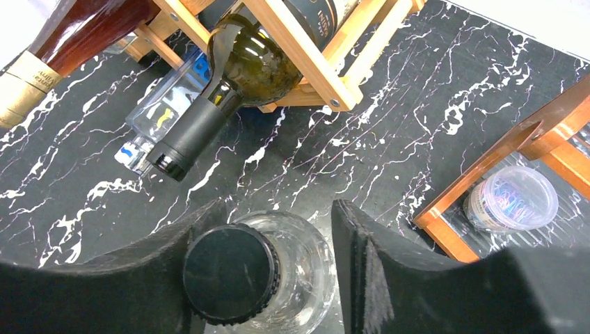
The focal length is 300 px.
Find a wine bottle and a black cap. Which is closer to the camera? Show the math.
Wine bottle: pixel (87, 24), depth ~ 25.2 cm
Black cap: pixel (230, 274), depth ~ 8.4 cm
Depths: 8.4 < 25.2
Answer: black cap
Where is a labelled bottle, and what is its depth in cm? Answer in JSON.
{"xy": [259, 273], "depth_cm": 8.4}
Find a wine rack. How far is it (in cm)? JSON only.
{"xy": [324, 88], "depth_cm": 20.7}
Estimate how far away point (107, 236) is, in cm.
34.2
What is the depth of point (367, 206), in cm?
34.7
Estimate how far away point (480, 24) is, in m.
0.43
